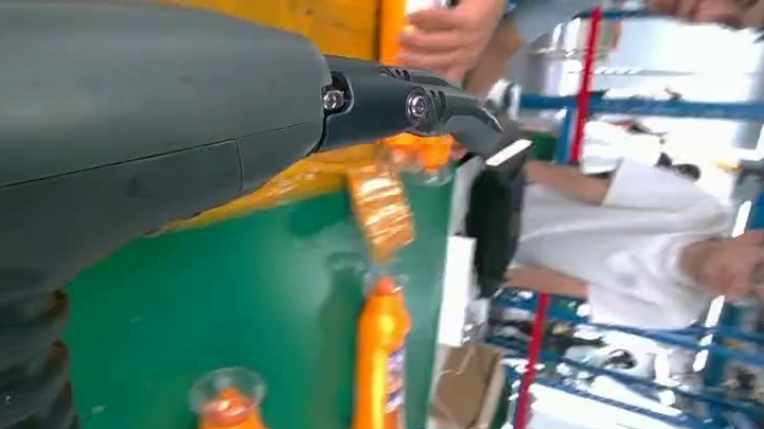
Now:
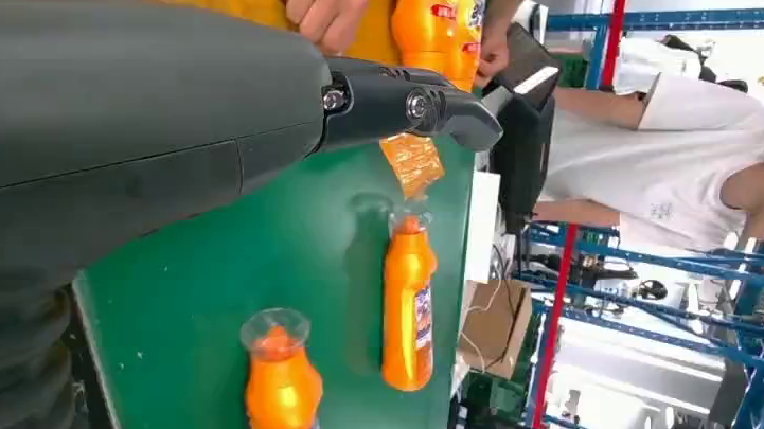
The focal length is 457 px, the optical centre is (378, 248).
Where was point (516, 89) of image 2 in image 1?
[488, 161]
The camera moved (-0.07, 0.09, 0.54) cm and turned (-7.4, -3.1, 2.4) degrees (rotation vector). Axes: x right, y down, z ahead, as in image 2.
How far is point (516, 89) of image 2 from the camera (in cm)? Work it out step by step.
Match in image 1: (488, 161)
Lens distortion: small
Corrected for the turn = (488, 161) rotated by (7.4, 3.1, -2.4) degrees = (514, 91)
Shift in x = 514 - 516 = -2 px, too small to triangulate
Depth by eye ≈ 91.8 cm
